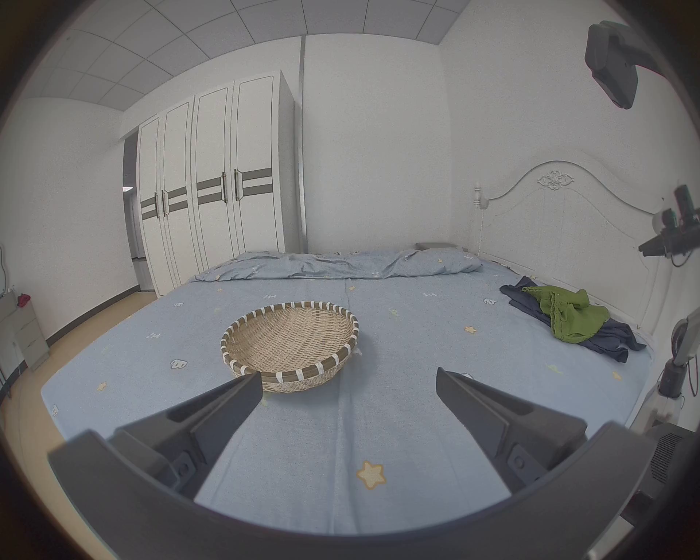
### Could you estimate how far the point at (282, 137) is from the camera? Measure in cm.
around 119.5 centimetres

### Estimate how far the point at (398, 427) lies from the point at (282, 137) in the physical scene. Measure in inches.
around 68.3 inches

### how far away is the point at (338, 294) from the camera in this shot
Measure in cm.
around 69.7 centimetres

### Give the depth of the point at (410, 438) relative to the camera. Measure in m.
around 0.210 metres

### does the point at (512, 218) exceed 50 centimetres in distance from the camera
yep

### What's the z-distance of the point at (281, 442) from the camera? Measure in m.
around 0.202 metres

